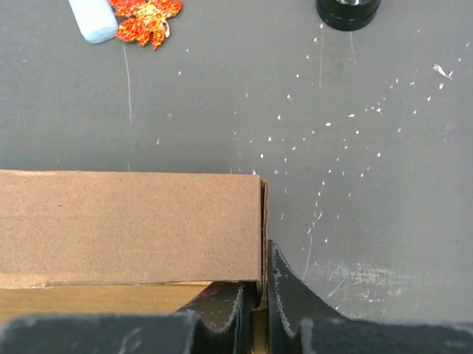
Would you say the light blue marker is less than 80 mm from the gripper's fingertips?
No

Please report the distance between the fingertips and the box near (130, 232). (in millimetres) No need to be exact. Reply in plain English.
Approximately 62 mm.

